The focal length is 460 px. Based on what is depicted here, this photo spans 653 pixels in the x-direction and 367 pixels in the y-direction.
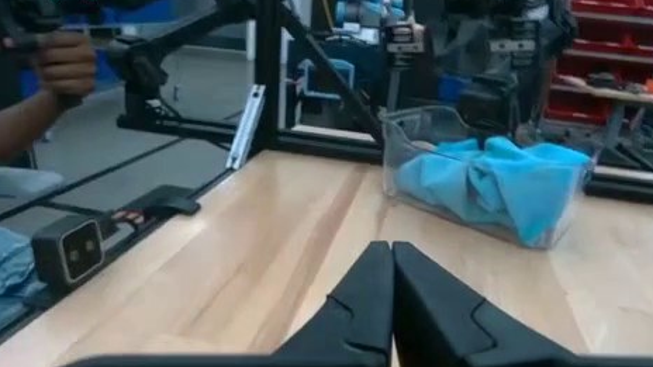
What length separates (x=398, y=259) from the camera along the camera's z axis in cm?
9.3

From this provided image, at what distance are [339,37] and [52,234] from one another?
2297mm

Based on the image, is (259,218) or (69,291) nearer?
(69,291)

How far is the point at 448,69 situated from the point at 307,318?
1.024ft

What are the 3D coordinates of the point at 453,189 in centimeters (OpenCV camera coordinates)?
(15.3, 0.7, 54.0)

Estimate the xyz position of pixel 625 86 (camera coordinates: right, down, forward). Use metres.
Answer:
(1.914, -0.620, 2.786)

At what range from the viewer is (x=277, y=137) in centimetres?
76.9

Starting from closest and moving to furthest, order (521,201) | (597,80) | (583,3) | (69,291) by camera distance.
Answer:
(69,291) → (521,201) → (597,80) → (583,3)

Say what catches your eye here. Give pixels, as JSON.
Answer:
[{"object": "clear bin", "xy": [407, 156]}]

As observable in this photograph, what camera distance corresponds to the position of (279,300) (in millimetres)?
387

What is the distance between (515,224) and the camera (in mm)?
499

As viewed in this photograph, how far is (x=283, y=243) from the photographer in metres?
0.477

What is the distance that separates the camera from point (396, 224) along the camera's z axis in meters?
0.535

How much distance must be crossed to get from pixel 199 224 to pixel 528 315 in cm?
34.3

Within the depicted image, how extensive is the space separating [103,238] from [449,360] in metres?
0.419

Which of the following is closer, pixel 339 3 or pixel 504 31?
pixel 504 31

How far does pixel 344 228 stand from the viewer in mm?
519

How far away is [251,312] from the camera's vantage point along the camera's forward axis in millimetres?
369
